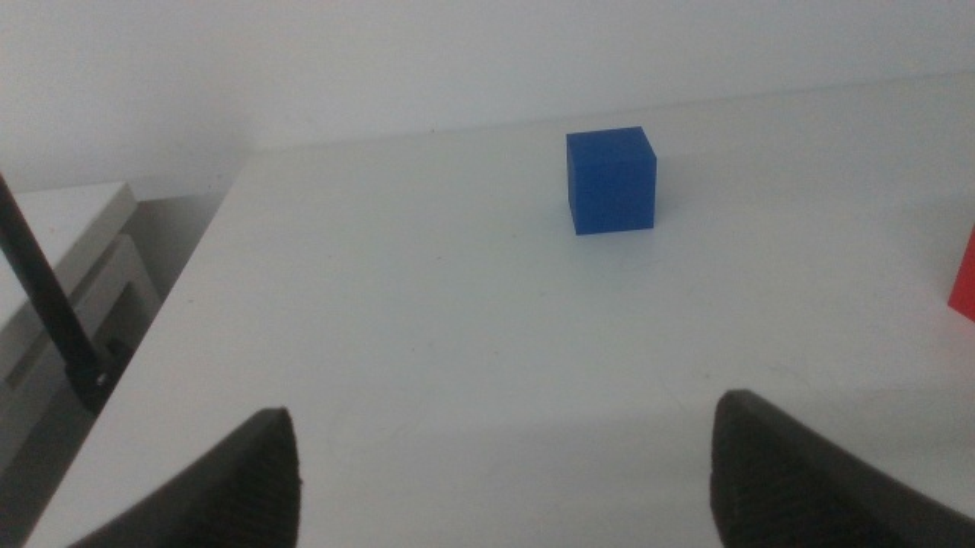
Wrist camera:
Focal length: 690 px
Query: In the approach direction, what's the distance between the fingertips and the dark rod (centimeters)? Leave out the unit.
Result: 32.1
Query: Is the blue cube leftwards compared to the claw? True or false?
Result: false
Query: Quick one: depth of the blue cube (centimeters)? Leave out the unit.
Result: 42.6
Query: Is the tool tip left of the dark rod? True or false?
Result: false
